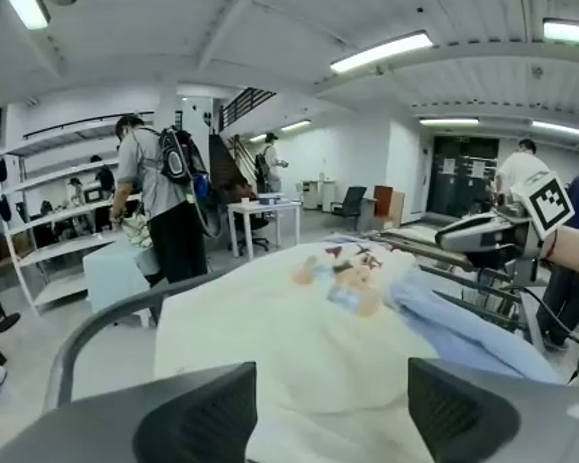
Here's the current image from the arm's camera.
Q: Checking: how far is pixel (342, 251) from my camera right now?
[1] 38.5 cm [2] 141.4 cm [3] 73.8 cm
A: 1
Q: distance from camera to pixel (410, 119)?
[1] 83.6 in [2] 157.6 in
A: 2
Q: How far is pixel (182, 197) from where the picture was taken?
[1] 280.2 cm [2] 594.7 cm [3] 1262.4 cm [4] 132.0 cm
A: 4
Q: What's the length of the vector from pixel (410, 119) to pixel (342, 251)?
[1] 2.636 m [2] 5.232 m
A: 2
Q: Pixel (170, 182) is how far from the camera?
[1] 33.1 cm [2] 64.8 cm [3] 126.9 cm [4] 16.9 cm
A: 3
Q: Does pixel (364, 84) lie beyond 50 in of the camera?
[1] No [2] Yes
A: 2
